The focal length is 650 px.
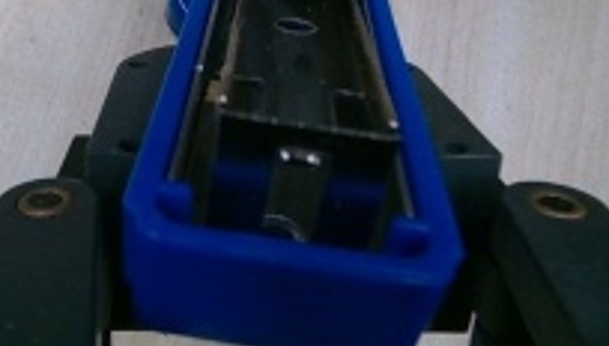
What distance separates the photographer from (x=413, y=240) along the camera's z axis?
0.066 m

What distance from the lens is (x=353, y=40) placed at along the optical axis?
0.085 m

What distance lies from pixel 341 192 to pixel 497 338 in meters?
0.024

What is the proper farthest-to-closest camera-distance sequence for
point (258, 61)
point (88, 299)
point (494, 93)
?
point (494, 93), point (258, 61), point (88, 299)

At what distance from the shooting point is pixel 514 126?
0.158 m

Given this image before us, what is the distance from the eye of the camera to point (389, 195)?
72mm

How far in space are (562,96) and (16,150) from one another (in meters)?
0.128

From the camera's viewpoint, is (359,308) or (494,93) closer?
(359,308)

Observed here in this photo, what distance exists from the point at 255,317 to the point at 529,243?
0.092 ft

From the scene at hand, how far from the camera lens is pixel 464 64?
16.0 centimetres

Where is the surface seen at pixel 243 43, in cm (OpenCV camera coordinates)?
(-0.8, -1.7, 8.2)

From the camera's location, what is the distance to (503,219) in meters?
0.073

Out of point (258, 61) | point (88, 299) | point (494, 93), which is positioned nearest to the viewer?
point (88, 299)

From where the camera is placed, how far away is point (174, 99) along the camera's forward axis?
7.4 centimetres

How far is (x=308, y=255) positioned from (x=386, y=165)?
0.016 m

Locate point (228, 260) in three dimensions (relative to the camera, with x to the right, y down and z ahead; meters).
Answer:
(-0.007, 0.008, 0.062)

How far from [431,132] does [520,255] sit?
18 millimetres

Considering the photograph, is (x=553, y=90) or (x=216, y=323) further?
(x=553, y=90)

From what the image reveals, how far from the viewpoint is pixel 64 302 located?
0.185 ft

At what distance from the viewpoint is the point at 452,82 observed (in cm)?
15.8

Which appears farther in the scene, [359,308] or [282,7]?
[282,7]

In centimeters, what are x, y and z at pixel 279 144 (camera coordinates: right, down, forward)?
(-0.3, -0.3, 6.9)

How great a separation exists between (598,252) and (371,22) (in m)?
0.041
